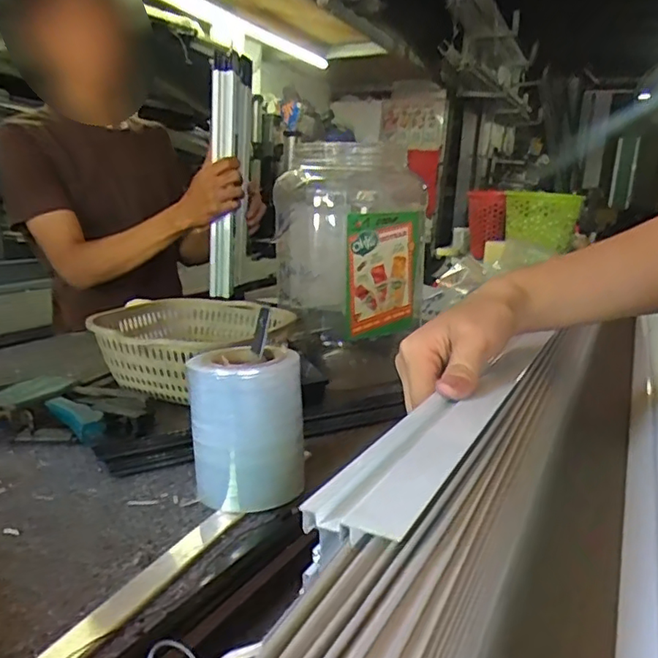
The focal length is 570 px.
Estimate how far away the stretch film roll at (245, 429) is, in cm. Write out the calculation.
Edge pixels: (245, 346), (245, 513)
Real span: about 12.0 cm
Span in the image = 513 - 346 = 167 px
Distance from the camera = focal length * real span / span in the image = 570 * 12.0 / 167 = 41.0 cm
